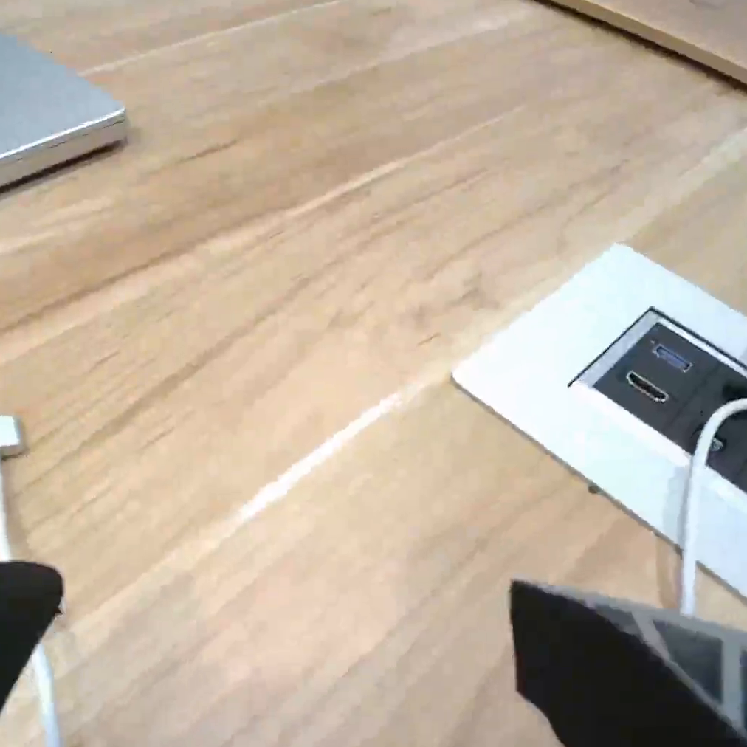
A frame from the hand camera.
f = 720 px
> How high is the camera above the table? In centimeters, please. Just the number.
16.7
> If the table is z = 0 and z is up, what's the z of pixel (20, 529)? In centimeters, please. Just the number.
0.0
